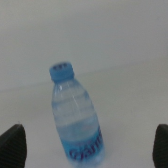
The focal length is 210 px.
From the camera, how far is the bottle @ <76, 119> (millimetres)? Number only.

292

